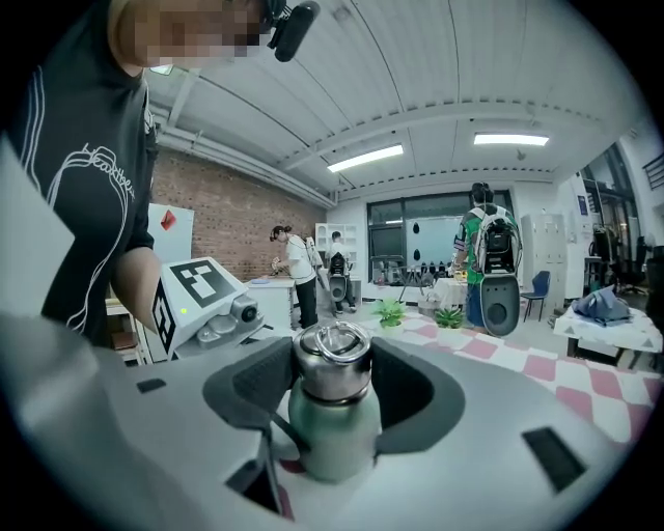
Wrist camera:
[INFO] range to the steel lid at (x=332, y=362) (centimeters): 7.7
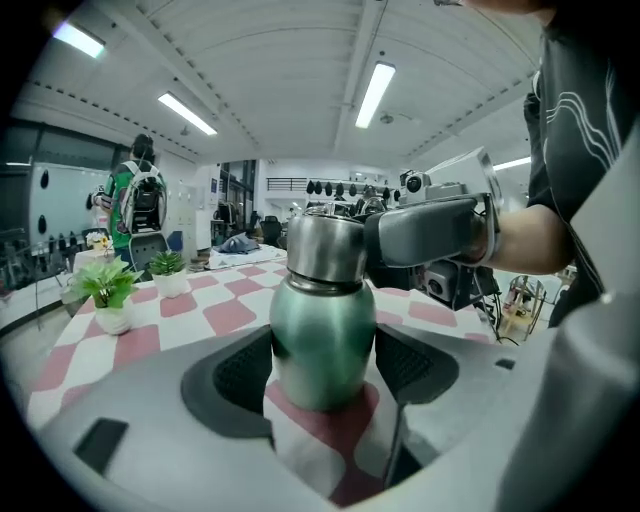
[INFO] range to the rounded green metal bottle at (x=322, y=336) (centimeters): 6.5
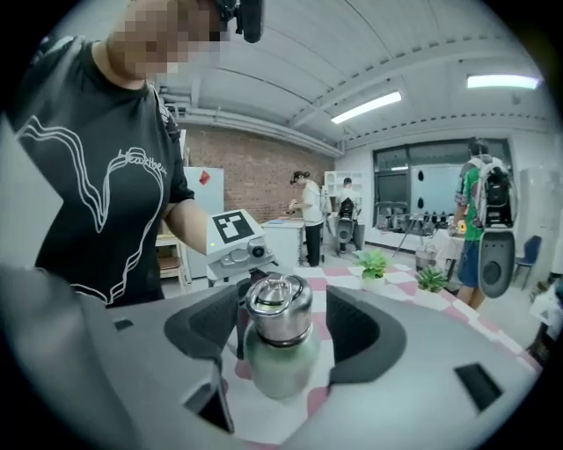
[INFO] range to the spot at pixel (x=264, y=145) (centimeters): 250.4
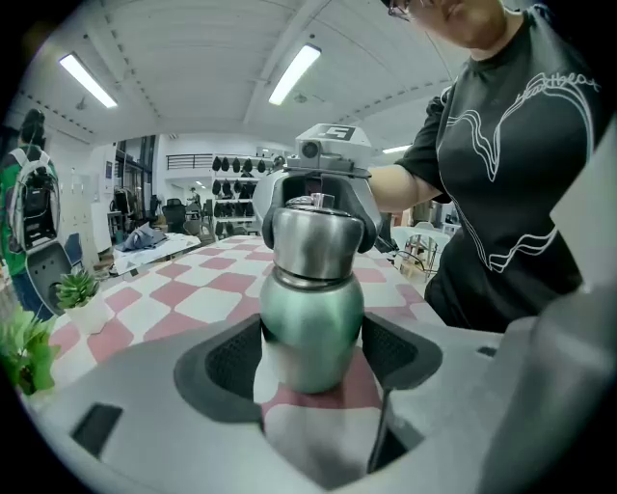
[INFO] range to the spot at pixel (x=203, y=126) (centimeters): 219.4
